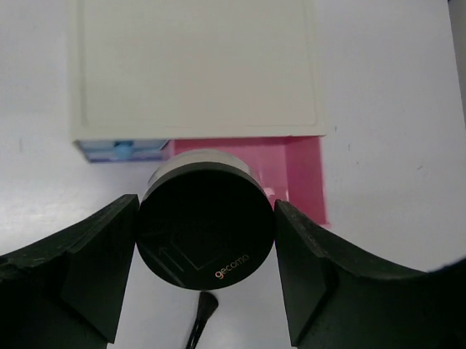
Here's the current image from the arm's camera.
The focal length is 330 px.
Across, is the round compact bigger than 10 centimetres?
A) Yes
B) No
B) No
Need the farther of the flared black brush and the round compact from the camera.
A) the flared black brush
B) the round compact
A) the flared black brush
